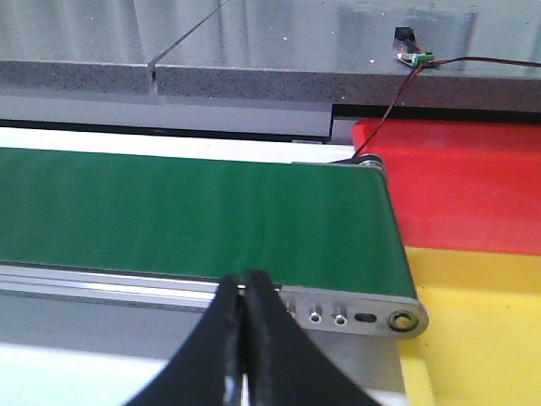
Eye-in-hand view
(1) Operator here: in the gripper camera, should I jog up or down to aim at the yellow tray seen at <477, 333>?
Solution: Down
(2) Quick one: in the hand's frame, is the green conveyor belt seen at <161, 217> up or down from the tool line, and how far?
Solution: Down: 6.3 centimeters
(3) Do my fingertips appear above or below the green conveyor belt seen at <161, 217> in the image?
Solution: Below
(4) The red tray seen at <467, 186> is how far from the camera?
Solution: ~48.1 centimeters
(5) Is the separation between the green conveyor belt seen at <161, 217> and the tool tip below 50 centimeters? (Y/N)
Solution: Y
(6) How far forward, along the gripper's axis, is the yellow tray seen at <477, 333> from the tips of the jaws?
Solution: ~16.1 centimeters
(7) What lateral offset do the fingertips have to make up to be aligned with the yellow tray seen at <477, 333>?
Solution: Right: 15.7 centimeters
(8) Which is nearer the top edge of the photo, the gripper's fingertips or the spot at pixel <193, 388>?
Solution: The gripper's fingertips
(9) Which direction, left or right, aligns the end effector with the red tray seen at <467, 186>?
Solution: Right
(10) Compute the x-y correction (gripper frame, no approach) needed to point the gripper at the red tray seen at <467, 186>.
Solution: Right: 23.1 centimeters, then down: 10.1 centimeters
